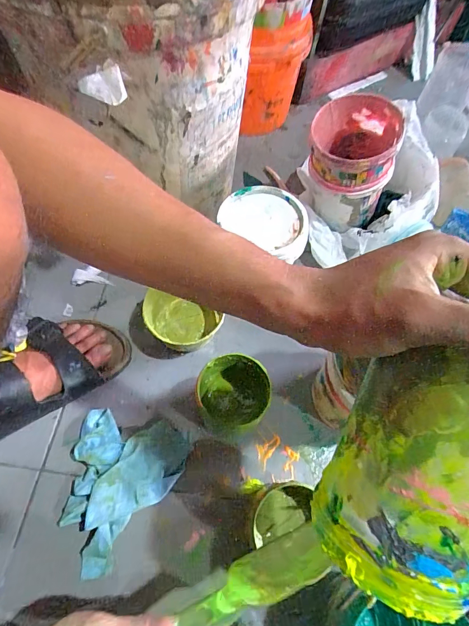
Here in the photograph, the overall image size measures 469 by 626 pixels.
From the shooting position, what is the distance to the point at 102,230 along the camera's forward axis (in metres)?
0.222

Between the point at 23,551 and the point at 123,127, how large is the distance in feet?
1.648

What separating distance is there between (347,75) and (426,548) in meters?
0.921

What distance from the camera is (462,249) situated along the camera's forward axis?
194mm

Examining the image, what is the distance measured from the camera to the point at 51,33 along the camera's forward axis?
1.058 feet

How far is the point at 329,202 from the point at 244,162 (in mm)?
246

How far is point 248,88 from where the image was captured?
651 millimetres

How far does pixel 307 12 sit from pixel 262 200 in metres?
0.354

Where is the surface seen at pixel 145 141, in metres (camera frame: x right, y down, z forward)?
(-0.107, -0.205, 0.433)

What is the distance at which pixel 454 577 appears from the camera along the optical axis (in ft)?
0.576

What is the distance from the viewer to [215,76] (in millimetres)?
402

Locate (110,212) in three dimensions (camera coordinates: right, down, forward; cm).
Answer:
(-7.6, -6.2, 22.2)

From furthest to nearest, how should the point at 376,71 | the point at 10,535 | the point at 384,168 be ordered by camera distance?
the point at 376,71
the point at 384,168
the point at 10,535

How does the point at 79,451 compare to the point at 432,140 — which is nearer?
the point at 79,451

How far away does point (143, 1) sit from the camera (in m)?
0.300

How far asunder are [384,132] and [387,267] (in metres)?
0.446

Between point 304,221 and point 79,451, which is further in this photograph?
point 304,221

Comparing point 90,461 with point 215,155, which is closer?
point 90,461

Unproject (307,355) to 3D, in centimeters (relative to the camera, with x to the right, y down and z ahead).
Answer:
(10.9, 6.4, 54.2)

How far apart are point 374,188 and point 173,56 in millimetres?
335

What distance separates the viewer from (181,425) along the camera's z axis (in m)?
0.488

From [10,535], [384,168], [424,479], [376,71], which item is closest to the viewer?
[424,479]

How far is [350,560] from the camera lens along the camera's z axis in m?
0.190
